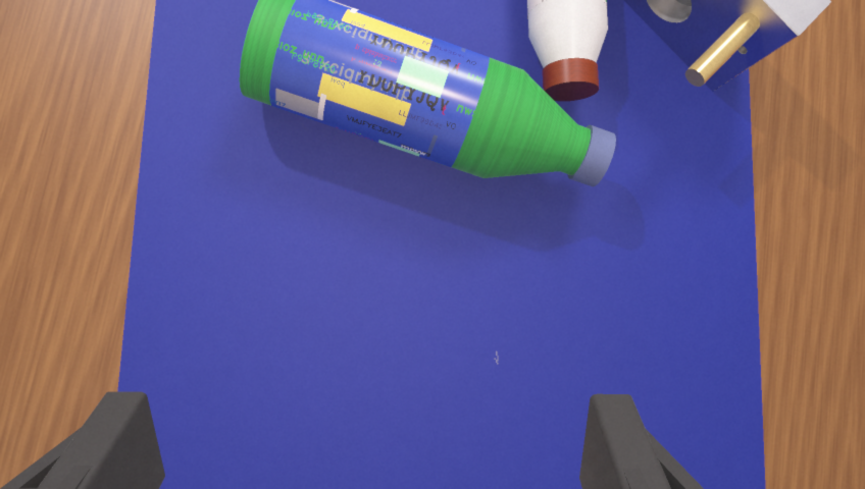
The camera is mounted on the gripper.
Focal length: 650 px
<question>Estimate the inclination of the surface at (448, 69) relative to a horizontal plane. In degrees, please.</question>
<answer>11</answer>
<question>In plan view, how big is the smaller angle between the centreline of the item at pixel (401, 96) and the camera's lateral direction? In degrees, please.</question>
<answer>17</answer>
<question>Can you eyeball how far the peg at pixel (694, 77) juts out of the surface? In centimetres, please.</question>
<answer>5</answer>
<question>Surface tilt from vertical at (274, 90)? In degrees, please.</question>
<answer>24</answer>
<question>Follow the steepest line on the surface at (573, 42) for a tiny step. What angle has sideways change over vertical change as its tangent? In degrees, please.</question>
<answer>66</answer>
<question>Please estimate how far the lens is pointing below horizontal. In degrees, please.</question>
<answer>79</answer>
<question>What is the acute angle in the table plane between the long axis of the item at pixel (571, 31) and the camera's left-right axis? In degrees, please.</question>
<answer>89</answer>
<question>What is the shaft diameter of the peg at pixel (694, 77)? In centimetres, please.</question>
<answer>1</answer>
